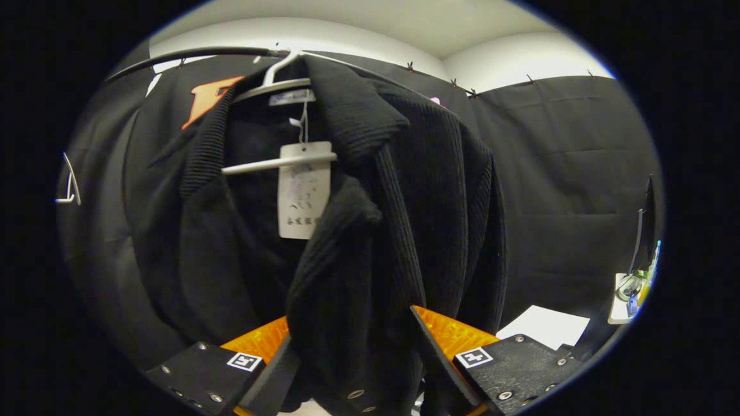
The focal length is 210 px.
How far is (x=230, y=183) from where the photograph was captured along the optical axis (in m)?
0.16

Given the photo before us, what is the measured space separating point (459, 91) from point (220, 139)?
1586 mm

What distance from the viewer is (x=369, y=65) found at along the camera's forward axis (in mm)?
903

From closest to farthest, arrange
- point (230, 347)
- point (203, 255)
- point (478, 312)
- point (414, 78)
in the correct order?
point (230, 347) → point (203, 255) → point (478, 312) → point (414, 78)

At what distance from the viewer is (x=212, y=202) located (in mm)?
138

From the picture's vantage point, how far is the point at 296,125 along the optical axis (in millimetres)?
170

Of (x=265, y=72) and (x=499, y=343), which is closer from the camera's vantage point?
(x=499, y=343)

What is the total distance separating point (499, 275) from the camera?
14.7cm

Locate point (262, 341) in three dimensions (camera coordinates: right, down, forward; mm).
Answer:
(-59, 85, 80)

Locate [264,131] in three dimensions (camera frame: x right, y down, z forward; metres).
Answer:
(-0.101, -0.087, 0.169)

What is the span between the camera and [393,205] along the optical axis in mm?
123

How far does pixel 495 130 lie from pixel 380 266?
1463 millimetres

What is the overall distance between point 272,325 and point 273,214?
10.8cm

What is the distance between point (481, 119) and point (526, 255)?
3.517 feet

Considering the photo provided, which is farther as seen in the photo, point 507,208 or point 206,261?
point 507,208

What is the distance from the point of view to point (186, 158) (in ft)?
0.44

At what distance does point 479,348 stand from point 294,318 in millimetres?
103

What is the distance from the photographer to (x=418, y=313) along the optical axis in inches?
4.61

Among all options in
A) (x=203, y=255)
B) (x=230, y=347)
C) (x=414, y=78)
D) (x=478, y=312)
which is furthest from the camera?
(x=414, y=78)

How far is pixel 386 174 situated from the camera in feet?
0.40

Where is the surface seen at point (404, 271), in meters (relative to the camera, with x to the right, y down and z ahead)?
(0.022, 0.046, 0.124)

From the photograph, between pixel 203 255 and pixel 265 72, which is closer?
pixel 203 255

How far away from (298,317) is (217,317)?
9.3 cm
